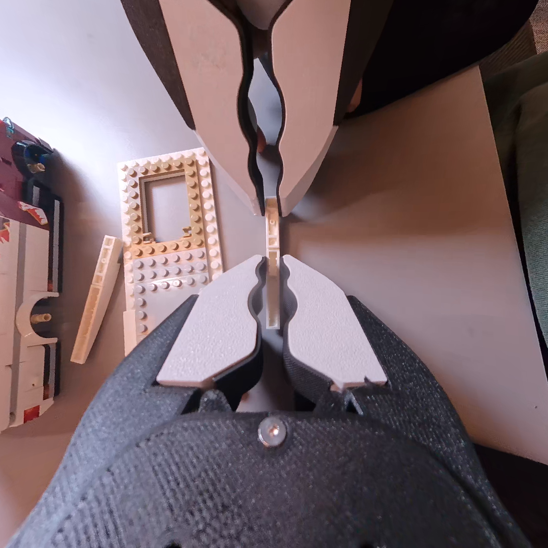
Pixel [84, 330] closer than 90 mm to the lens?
No.
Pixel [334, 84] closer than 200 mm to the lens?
Yes.
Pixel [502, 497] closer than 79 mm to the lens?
No.
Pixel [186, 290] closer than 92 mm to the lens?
No.
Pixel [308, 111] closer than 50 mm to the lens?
No.
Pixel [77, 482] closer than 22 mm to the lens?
No.
